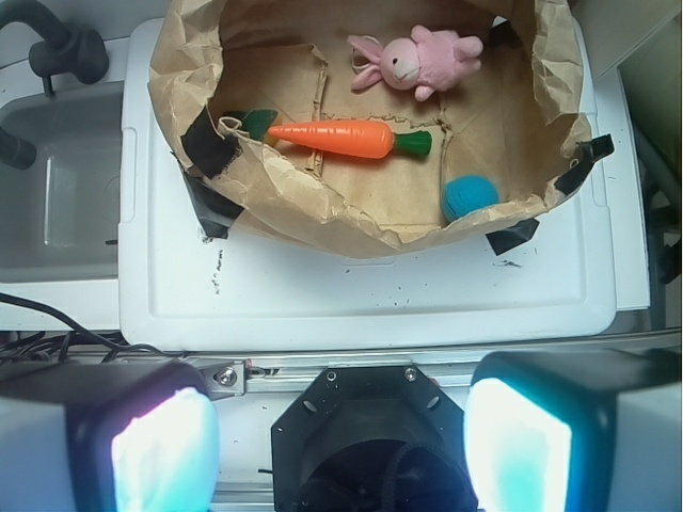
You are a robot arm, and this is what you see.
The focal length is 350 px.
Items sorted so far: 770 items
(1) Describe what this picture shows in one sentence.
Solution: A toy carrot, a pink plush bunny and a blue ball lie in an open brown paper bag on a white surface beside a grey sink, with parts of a gripper along the bottom edge.
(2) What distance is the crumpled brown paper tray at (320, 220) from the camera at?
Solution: The crumpled brown paper tray at (320, 220) sits about 16.7 centimeters away.
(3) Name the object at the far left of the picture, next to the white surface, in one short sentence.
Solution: It is a grey sink basin.
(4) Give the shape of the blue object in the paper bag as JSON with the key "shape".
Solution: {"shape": "round"}
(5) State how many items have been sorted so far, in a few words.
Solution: 770 items
